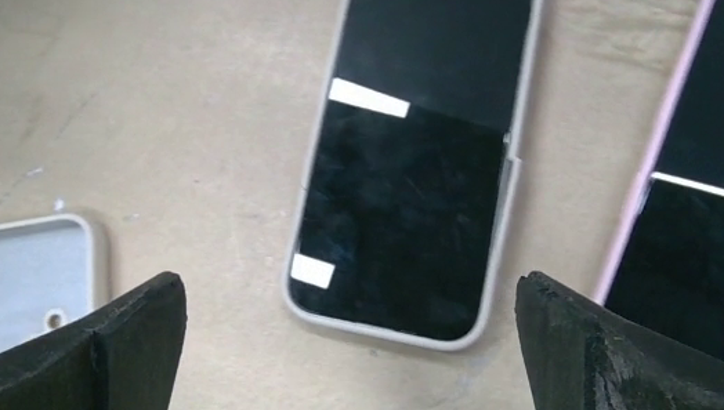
Question: From the camera, how far is the grey-cased phone at <416, 145>? In inches, please. Roughly is fine.
Answer: Approximately 9 inches

Question: What is the direct line distance between pixel <326, 182> and pixel <489, 320>? In inches, please. Roughly is fine.
Answer: Approximately 3 inches

Question: What's the straight distance from pixel <379, 217> over to the grey-cased phone at <416, 145>? In inches, please. Roughly is fine.
Answer: Approximately 1 inch

Question: ok so pixel <618, 323> and pixel <379, 217>, which one is further away from the camera in this shot
Answer: Pixel <379, 217>

Question: What's the distance to pixel <286, 272> from the camera position? In inches, please. Roughly is fine.
Answer: Approximately 9 inches

Question: If I'm looking through this camera, how far away is pixel <377, 260>? In inches, please. Roughly is fine.
Answer: Approximately 8 inches

Question: Is pixel <254, 64> or pixel <489, 320> the nearer one?
Answer: Pixel <489, 320>

